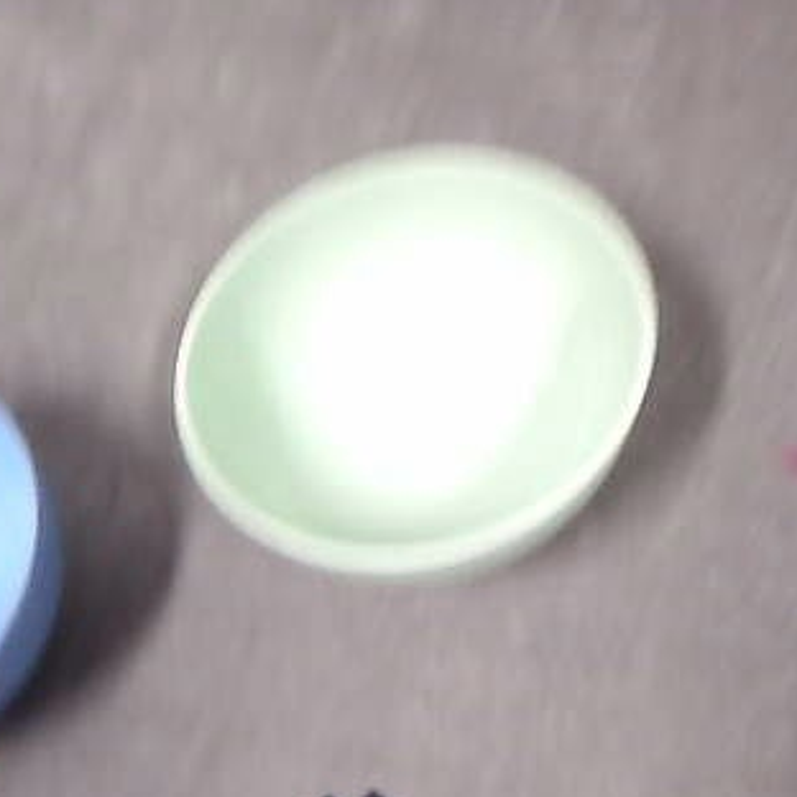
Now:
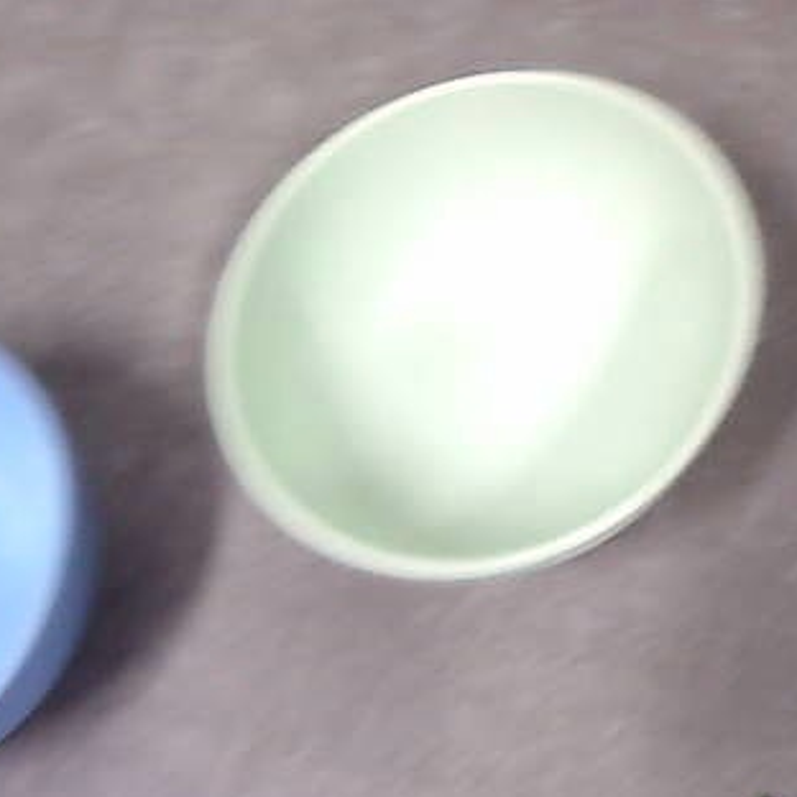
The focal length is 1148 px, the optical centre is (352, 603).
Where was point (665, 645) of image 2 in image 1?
[595, 643]
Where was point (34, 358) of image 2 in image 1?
[11, 405]
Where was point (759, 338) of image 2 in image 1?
[669, 383]
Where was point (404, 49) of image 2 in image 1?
[355, 148]
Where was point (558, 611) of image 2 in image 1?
[498, 617]
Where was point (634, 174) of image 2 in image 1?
[559, 237]
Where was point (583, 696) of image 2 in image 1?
[522, 690]
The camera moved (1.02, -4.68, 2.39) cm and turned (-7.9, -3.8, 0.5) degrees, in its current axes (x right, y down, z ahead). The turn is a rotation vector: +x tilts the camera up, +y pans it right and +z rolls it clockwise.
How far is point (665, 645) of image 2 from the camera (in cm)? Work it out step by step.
Match in image 1: (595, 643)
Lens distortion: small
Corrected for the turn = (595, 643) rotated by (7.9, 3.8, -0.5) degrees = (677, 481)
Shift in y = 481 - 645 = -164 px
Pixels from centre = 481 - 603 = -122 px
Depth = (focal length × move down - pixels from centre × move ahead) / shift = (1148 × (-4.68) - (-122) × 2.39) / (-164) = (-5372.64 - (-291.58)) / (-164) = -5081.06 / (-164) = 31.0 cm
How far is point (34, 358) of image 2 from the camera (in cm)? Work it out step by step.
Match in image 1: (11, 405)
Lens distortion: small
Corrected for the turn = (11, 405) rotated by (7.9, 3.8, -0.5) degrees = (80, 245)
Shift in y = 245 - 358 = -113 px
Pixels from centre = 245 - 603 = -358 px
Depth = (focal length × move down - pixels from centre × move ahead) / shift = (1148 × (-4.68) - (-358) × 2.39) / (-113) = (-5372.64 - (-855.62)) / (-113) = -4517.02 / (-113) = 40.0 cm
